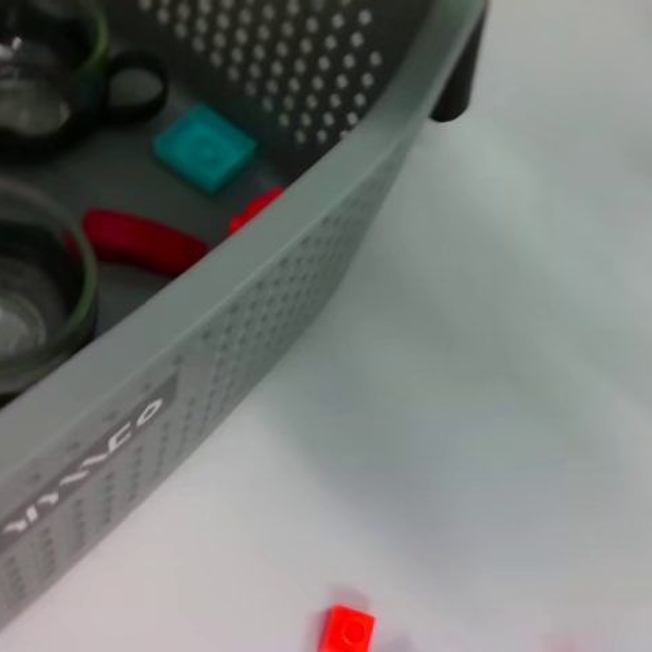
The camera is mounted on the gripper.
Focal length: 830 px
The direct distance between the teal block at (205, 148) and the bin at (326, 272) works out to 0.107 metres.
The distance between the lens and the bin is 0.288 metres.
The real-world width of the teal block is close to 0.034 metres.
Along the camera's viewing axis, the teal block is 0.357 metres out.
